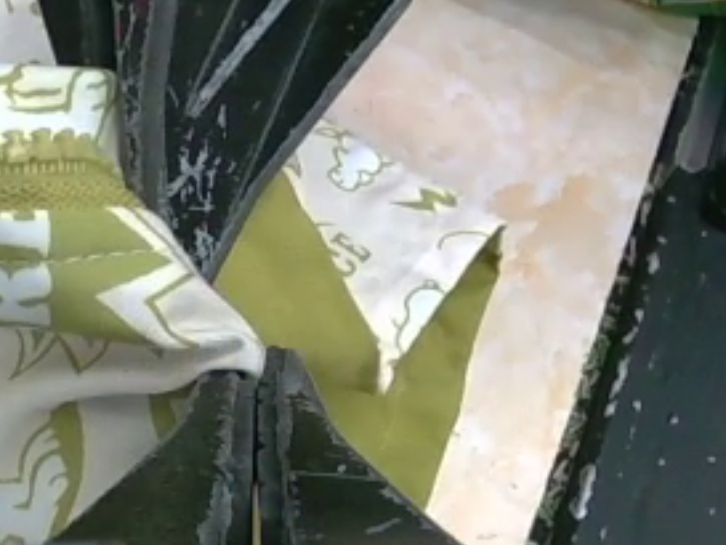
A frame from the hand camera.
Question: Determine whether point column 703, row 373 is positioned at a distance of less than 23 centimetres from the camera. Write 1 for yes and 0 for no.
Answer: 0

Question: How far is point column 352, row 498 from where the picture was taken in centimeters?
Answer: Estimated at 9.3 centimetres.

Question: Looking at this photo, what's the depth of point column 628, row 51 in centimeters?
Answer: 43.1 centimetres or so.

